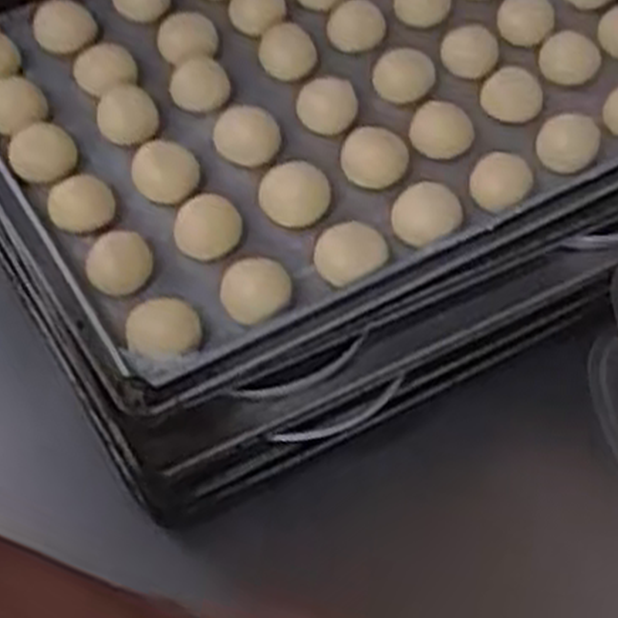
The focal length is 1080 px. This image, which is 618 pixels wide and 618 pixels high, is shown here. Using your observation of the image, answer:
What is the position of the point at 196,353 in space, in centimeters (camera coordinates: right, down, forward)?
(-5.9, 2.3, 57.3)

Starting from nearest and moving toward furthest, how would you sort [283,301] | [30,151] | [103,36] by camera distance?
[283,301] < [30,151] < [103,36]

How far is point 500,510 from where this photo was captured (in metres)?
0.71

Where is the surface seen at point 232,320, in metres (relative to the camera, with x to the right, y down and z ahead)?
(-0.043, 0.007, 0.608)

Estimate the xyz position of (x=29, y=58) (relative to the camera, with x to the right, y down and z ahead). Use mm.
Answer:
(-188, -167, 745)

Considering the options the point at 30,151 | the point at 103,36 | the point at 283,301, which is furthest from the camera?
the point at 103,36

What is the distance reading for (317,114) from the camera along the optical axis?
0.70 metres

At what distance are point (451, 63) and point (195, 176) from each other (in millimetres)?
202

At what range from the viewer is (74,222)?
25.47 inches

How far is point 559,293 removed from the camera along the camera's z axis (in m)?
0.70

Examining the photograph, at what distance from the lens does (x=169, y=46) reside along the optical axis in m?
0.72

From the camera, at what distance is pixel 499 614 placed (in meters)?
0.68

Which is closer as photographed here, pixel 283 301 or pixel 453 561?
pixel 283 301

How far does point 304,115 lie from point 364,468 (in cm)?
23.1

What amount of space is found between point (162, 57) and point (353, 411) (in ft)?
0.89

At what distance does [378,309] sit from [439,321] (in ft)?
0.18

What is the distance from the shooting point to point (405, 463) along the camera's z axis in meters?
0.71

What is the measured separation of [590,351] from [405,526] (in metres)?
0.18

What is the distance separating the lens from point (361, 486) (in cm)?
70.7

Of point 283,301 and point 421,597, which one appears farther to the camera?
point 421,597

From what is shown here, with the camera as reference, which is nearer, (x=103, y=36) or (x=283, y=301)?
(x=283, y=301)

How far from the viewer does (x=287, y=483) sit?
680mm

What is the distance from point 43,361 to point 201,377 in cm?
23.4
